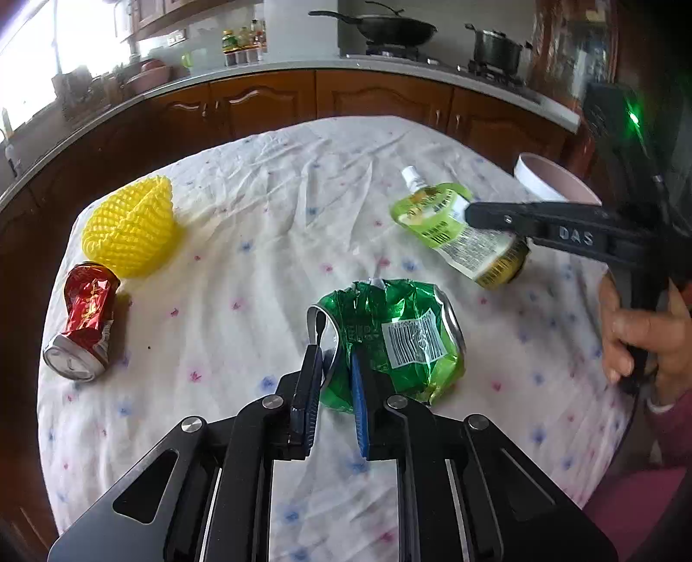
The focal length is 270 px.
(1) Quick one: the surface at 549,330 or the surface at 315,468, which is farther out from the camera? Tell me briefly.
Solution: The surface at 549,330, I'd say.
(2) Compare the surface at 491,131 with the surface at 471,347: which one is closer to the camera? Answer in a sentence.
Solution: The surface at 471,347 is the nearer one.
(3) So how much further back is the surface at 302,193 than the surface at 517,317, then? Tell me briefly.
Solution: About 0.099 m further away.
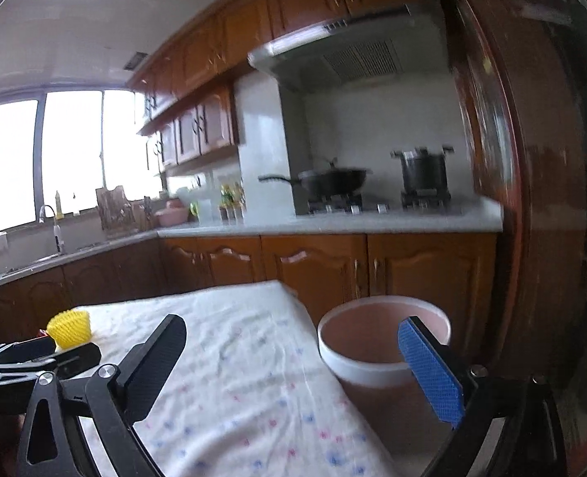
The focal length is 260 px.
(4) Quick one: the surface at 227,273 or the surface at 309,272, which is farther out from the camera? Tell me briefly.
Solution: The surface at 227,273, I'd say.
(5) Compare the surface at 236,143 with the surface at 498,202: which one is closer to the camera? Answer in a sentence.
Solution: The surface at 498,202 is the nearer one.
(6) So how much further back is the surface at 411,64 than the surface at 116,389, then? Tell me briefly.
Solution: About 0.911 m further away.
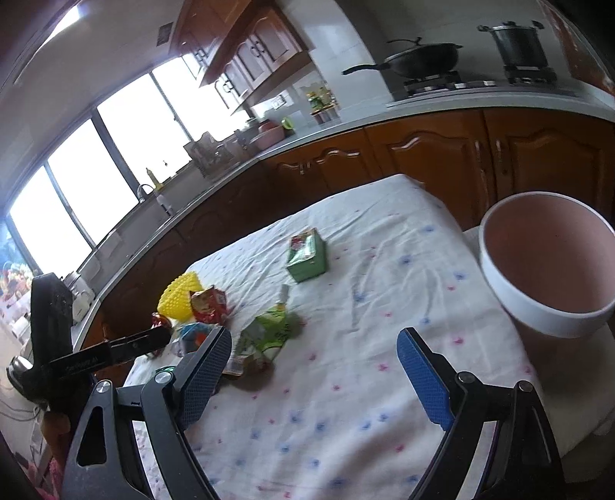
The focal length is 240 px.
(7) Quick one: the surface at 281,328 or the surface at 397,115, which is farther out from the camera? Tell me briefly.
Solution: The surface at 397,115, I'd say.
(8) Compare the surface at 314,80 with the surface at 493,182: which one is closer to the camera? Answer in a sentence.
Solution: The surface at 493,182 is the nearer one.
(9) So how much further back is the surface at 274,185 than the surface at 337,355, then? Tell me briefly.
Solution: About 1.327 m further away.
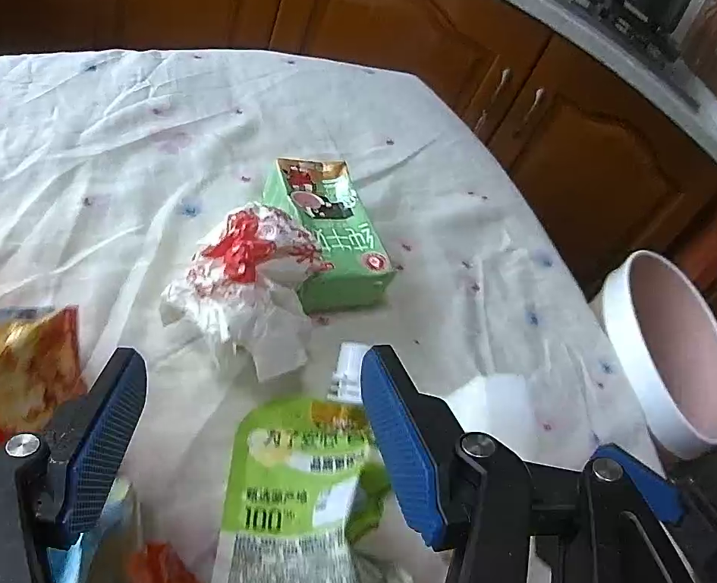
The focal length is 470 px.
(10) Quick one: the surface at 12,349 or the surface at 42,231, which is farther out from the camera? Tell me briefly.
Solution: The surface at 42,231, I'd say.
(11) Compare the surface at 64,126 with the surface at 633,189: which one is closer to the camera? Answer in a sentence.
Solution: The surface at 64,126 is the nearer one.
